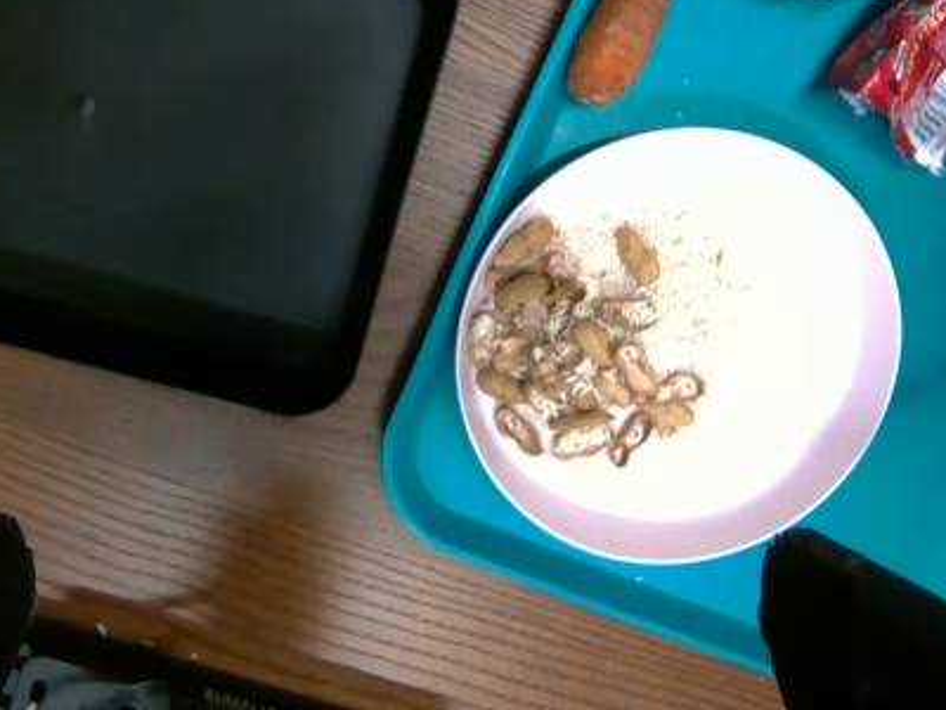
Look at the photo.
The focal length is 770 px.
[request] If this photo were rotated a quarter turn clockwise, which part would the black tray seen at (x=43, y=79) end up in, bottom or top?
[reply] Top.
[request] Is the black tray seen at (x=43, y=79) farther from the left or right edge of the photo?
[reply] Right.
